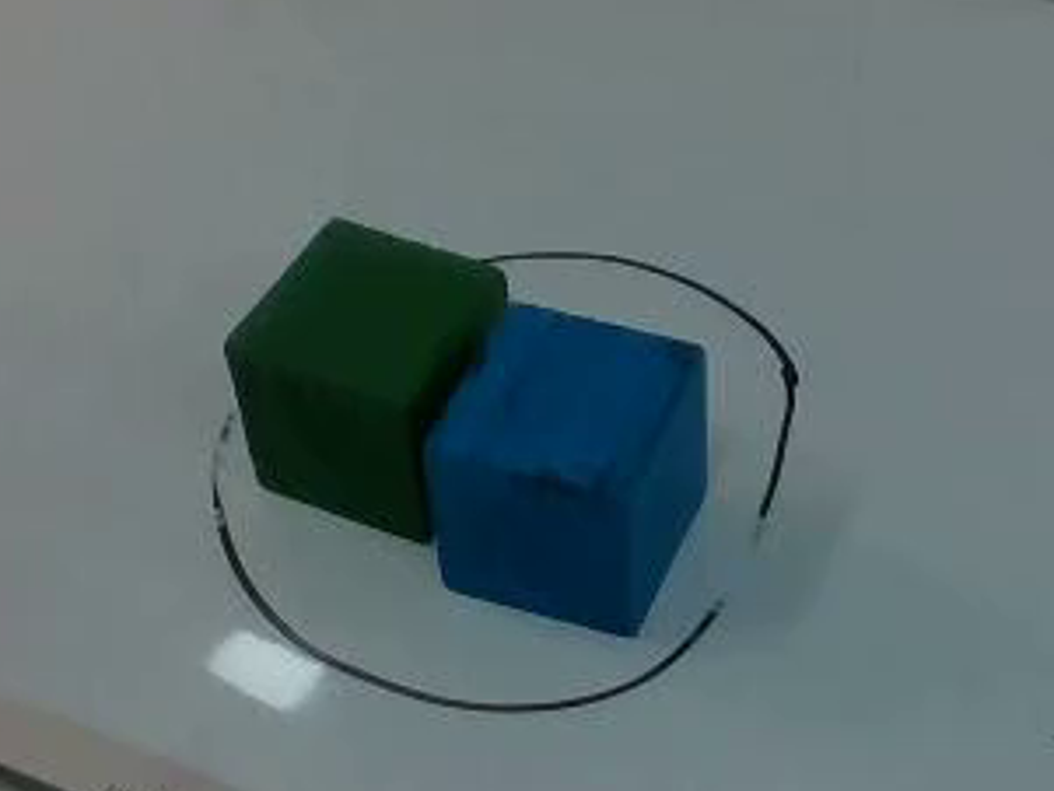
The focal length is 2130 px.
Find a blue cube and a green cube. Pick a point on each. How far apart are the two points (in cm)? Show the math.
Blue cube: at (572, 439), depth ≈ 45.8 cm
Green cube: at (348, 358), depth ≈ 48.2 cm
Gap across the image ≈ 5.5 cm
Depth gap = 48.2 − 45.8 = 2.4 cm
Distance = √(gap across the image² + depth gap²) = √(5.5² + 2.4²) = 6.0 cm
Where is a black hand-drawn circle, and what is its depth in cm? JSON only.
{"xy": [590, 257], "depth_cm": 57.5}
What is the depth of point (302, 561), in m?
0.509
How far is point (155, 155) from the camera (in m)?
0.616
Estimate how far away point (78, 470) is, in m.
0.534
